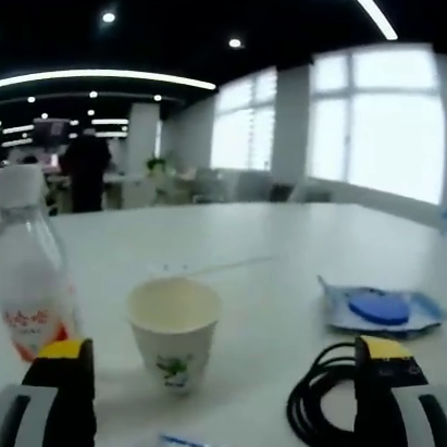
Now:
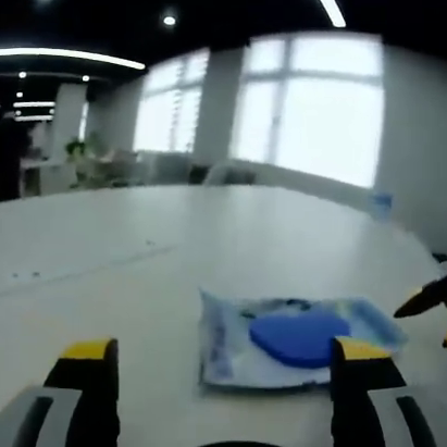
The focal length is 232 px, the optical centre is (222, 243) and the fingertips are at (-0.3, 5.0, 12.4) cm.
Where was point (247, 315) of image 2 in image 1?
[346, 295]
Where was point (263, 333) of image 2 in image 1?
[358, 304]
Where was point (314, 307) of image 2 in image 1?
[388, 294]
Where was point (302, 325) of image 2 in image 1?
[381, 303]
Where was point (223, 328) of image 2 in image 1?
[335, 300]
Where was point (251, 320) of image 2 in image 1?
[349, 297]
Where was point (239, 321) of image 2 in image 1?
[343, 297]
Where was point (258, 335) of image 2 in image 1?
[354, 305]
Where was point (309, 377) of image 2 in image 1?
[387, 328]
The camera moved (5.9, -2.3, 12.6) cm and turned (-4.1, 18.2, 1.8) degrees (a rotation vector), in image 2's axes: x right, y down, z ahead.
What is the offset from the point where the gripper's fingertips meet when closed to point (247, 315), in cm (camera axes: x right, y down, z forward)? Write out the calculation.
In image 1: (346, 295)
Lens distortion: too large to triangulate
Depth by eye ≈ 22.2 cm
Right of the camera ≈ 2.5 cm
Down from the camera ≈ 7.3 cm
Offset = (right, down, depth) - fingertips = (2.5, 7.3, 22.2) - (-0.3, 5.0, 12.4) = (2.8, 2.3, 9.8) cm
Would the fingertips close on that exact spot? no
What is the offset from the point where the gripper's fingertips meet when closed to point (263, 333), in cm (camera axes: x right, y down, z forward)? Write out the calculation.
In image 1: (358, 304)
Lens distortion: too large to triangulate
Depth by eye ≈ 19.6 cm
Right of the camera ≈ 3.8 cm
Down from the camera ≈ 8.2 cm
Offset = (right, down, depth) - fingertips = (3.8, 8.2, 19.6) - (-0.3, 5.0, 12.4) = (4.1, 3.2, 7.2) cm
Would the fingertips close on that exact spot? no
